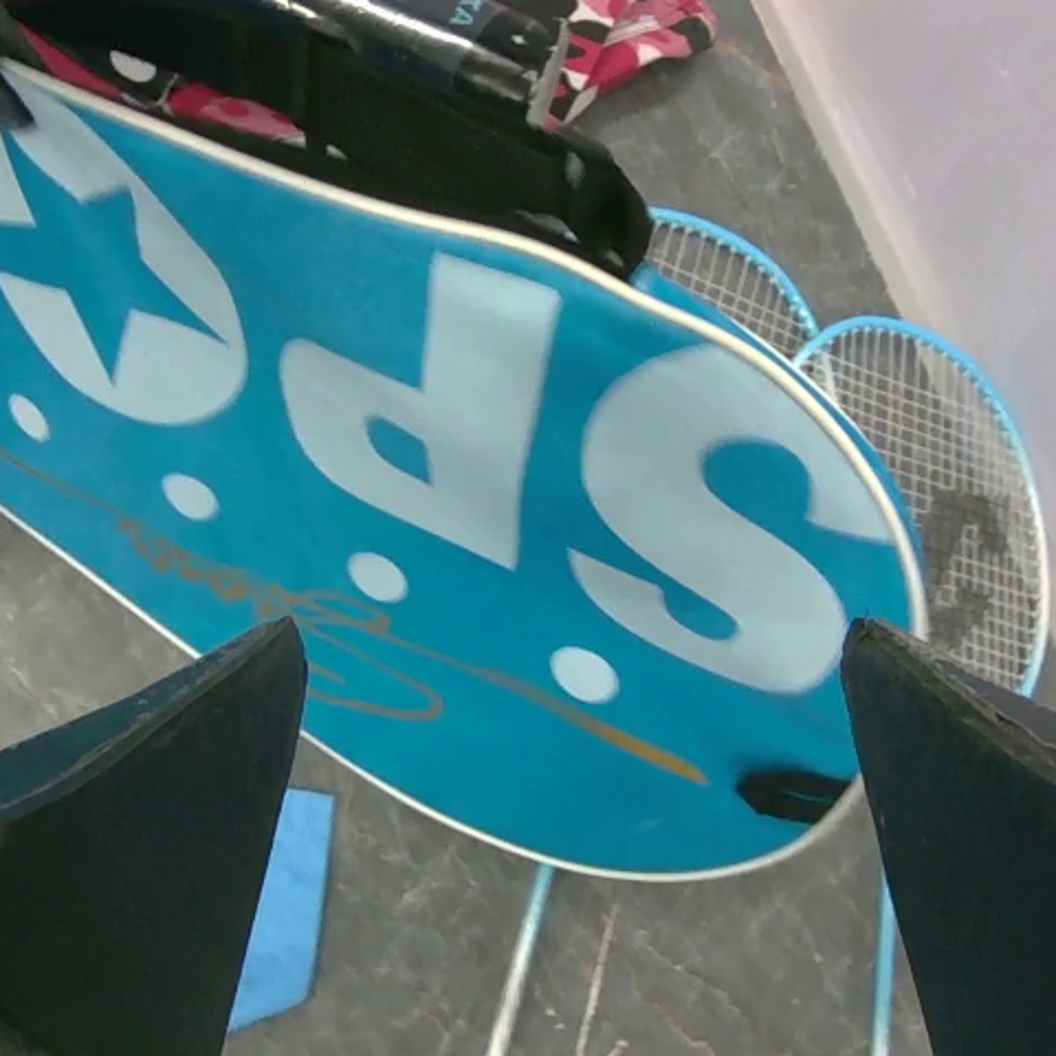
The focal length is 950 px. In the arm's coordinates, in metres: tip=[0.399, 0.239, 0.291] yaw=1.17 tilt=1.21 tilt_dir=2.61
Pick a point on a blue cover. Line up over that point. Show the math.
Blue cover: pixel (324, 412)
Where the gripper would land: (379, 744)
Gap right in the image: about -0.036 m
Gap up in the image: about 0.076 m
Image right, in the arm's axes = (cos(yaw), sin(yaw)) = (cos(1.17), sin(1.17)) = (0.390, 0.921)
Image up, in the arm's axes = (-sin(yaw), cos(yaw)) = (-0.921, 0.390)
Move = gap right * image right + gap up * image up = -0.036 * (0.390, 0.921) + 0.076 * (-0.921, 0.390) = (-0.084, -0.004) m
Target = tip + move = (0.399, 0.239) + (-0.084, -0.004) = (0.315, 0.235) m
Distance to move = sqrt((-0.084)^2 + (-0.004)^2) = 0.084 m
Lined up already (within 0.02 m)? 0.084 >= 0.02, so no
